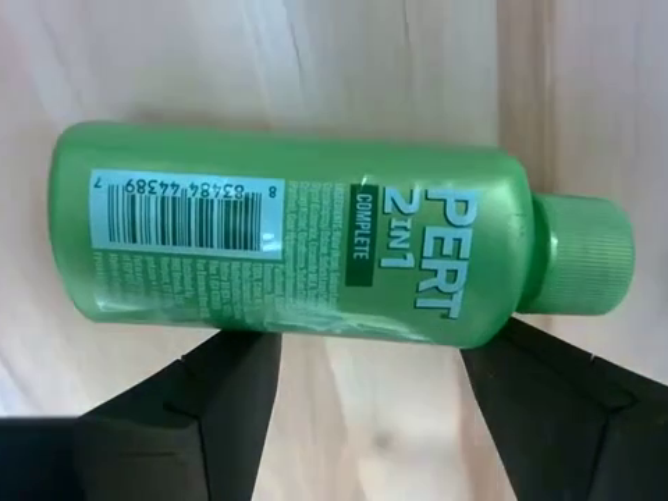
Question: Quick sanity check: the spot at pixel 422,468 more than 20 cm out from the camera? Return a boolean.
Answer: false

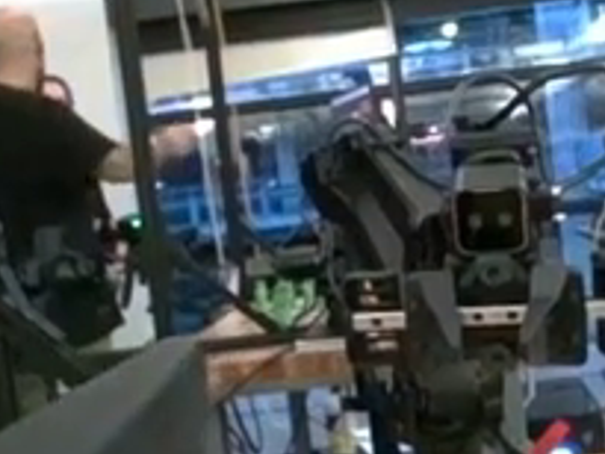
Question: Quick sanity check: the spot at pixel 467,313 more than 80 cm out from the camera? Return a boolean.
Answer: false

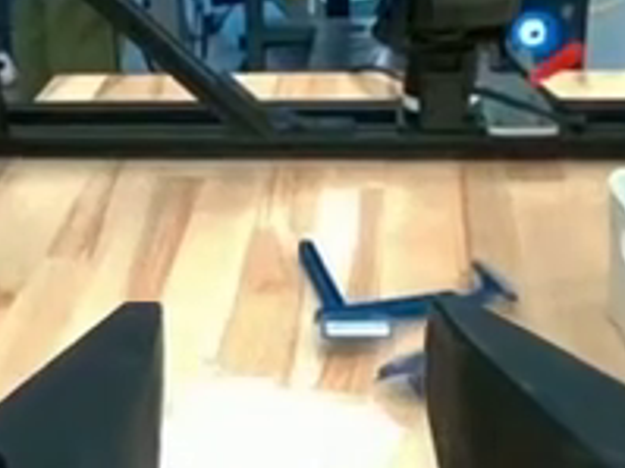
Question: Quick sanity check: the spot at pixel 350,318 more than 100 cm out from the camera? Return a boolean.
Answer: false

